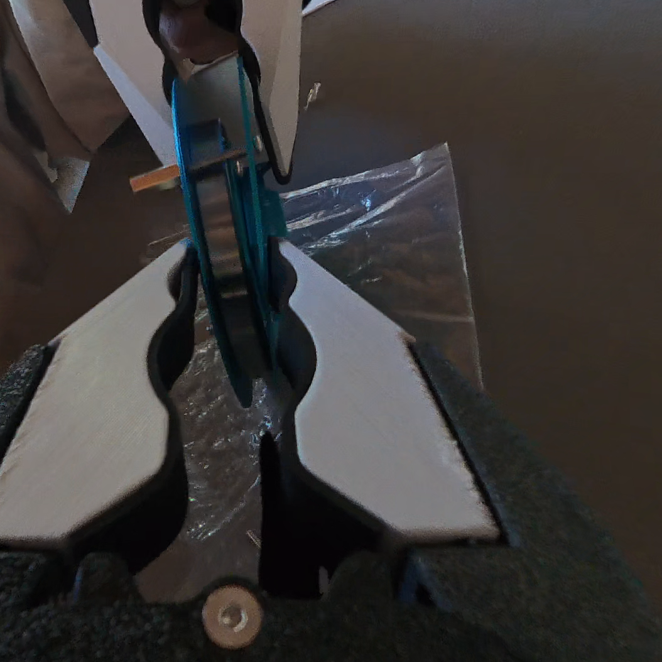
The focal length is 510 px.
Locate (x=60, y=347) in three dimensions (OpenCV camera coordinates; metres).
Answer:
(-0.050, 0.003, 0.086)

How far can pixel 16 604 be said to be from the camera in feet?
0.17

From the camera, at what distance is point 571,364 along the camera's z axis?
190 mm

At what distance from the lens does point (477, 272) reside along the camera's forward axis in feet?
0.71

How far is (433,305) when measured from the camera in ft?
0.71

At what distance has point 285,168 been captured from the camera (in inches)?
6.73

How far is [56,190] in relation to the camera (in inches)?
15.02

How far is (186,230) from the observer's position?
290 millimetres

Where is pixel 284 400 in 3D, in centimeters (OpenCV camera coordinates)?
(-2.2, 2.8, 21.4)

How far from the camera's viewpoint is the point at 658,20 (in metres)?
0.26

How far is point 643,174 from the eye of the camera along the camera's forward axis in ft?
0.71

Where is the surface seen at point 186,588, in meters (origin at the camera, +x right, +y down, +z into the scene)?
(-0.055, 0.095, 0.188)

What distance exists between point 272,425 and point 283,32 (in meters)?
0.15
